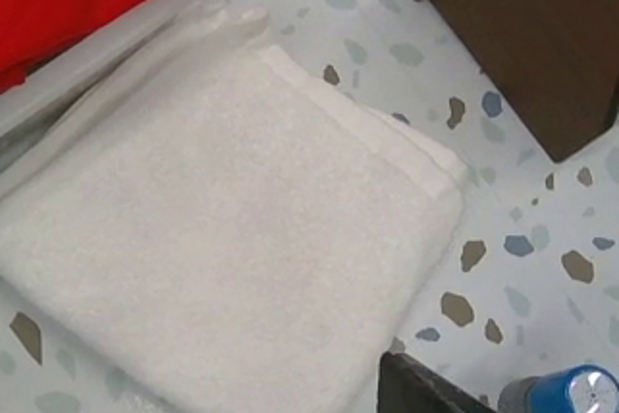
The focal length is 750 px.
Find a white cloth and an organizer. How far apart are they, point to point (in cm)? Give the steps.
White cloth: pixel (230, 226), depth ~ 34.7 cm
Organizer: pixel (585, 0), depth ~ 33.1 cm
Gap across the image ~ 18.6 cm
Depth gap = 34.7 - 33.1 = 1.6 cm
Straight-line distance = sqrt(gap across the image**2 + depth gap**2) = sqrt(18.6**2 + 1.6**2) = 18.7 cm
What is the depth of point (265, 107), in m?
0.36
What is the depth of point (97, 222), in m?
0.34
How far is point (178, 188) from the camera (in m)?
0.35
